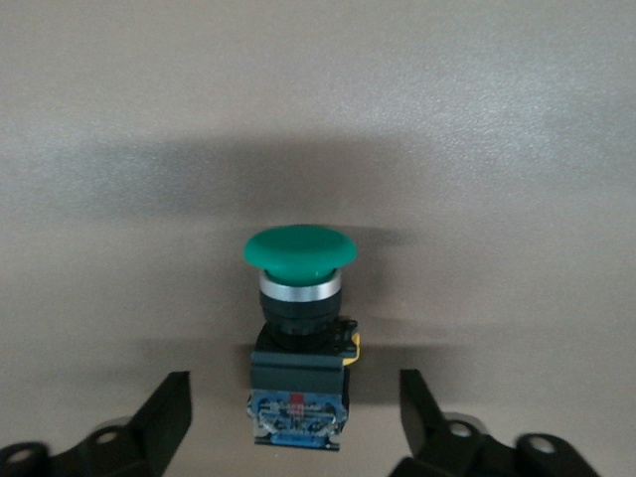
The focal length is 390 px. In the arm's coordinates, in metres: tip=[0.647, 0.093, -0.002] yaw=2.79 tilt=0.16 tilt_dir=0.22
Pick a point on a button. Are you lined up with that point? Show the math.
Button: pixel (299, 328)
Spot straight below the gripper: (295, 380)
Offset right in the image ~ 0.008 m
Offset up in the image ~ 0.035 m
Image right, in the arm's axes = (cos(yaw), sin(yaw)) = (cos(2.79), sin(2.79)) = (-0.939, 0.344)
Image up, in the arm's axes = (-sin(yaw), cos(yaw)) = (-0.344, -0.939)
Move = offset right * image right + offset up * image up = 0.008 * (-0.939, 0.344) + 0.035 * (-0.344, -0.939) = (-0.020, -0.030) m
Goal = tip + move = (0.647, 0.093) + (-0.020, -0.030) = (0.627, 0.063) m
Distance to move = sqrt((-0.020)**2 + (-0.030)**2) = 0.036 m
Lined up (within 0.02 m)? 0.036 >= 0.02, so no
